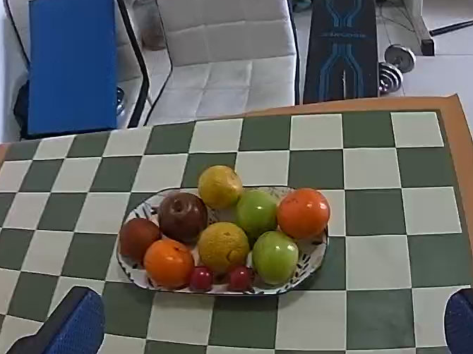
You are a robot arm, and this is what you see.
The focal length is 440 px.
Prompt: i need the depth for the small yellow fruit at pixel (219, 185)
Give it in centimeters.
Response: 53.3

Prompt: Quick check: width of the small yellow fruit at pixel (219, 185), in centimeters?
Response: 5.4

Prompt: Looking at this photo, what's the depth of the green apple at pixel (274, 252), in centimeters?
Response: 48.2

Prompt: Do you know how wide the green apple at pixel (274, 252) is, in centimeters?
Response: 5.2

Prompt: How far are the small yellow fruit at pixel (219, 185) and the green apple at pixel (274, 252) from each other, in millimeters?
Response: 111

